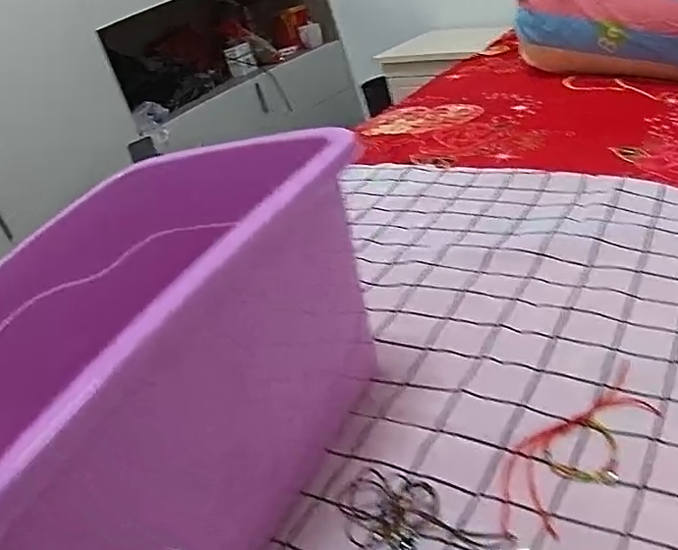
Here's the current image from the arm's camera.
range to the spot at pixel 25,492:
18.6 centimetres
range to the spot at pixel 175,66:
211.3 centimetres
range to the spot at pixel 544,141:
82.1 centimetres
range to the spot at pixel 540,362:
42.4 centimetres
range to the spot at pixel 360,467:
38.5 centimetres
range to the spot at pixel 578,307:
47.0 centimetres
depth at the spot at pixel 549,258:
54.1 centimetres
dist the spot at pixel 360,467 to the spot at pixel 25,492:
24.3 centimetres
